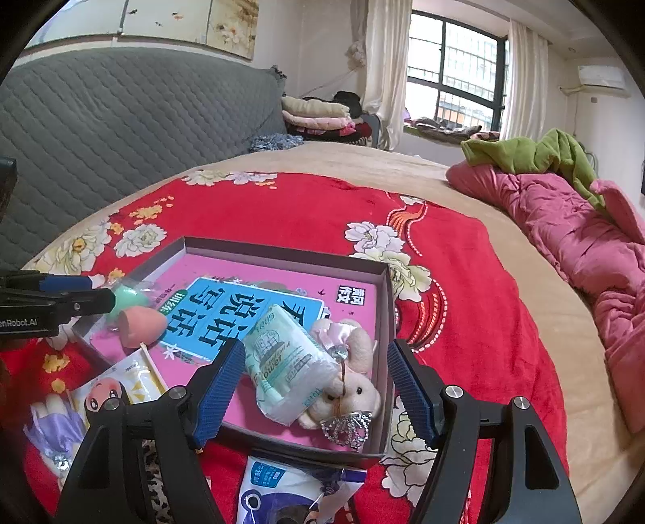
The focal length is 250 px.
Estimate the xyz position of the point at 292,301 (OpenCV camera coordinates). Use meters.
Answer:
(-0.029, 0.028, 0.271)

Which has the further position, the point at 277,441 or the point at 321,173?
the point at 321,173

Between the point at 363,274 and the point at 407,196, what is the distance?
37.6 cm

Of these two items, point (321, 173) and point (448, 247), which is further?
point (321, 173)

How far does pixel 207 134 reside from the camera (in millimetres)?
883

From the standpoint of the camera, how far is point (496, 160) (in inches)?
26.65

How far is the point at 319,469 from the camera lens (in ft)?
0.399

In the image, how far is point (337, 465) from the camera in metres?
0.124

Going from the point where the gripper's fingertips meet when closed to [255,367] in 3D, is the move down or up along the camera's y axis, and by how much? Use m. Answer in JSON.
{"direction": "down", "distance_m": 0.025}

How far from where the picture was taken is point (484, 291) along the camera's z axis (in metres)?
0.303

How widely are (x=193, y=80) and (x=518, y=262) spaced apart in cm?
127.7

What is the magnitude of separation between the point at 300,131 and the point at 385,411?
1922 mm

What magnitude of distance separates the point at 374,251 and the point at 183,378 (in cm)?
31.6

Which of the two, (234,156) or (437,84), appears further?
(437,84)

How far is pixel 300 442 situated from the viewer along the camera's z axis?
143 mm

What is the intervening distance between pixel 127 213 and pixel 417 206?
0.674 m

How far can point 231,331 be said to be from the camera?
0.228 meters

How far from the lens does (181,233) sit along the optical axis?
0.388 m

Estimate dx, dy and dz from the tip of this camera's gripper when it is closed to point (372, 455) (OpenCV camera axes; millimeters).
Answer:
(29, 64, -19)

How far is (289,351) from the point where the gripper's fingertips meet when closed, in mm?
29

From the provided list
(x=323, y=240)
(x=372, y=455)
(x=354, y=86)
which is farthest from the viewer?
(x=354, y=86)

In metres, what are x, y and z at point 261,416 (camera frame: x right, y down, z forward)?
(-0.042, 0.103, 0.159)

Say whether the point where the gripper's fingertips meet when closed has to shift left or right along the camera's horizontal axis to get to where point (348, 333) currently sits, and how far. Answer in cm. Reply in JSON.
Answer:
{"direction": "right", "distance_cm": 2.3}

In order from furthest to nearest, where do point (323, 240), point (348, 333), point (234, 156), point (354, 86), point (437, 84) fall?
point (437, 84) → point (354, 86) → point (234, 156) → point (323, 240) → point (348, 333)

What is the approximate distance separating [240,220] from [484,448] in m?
0.478

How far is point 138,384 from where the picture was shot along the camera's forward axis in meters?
0.116

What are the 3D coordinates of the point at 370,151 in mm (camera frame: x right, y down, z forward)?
(321, -772, 1379)
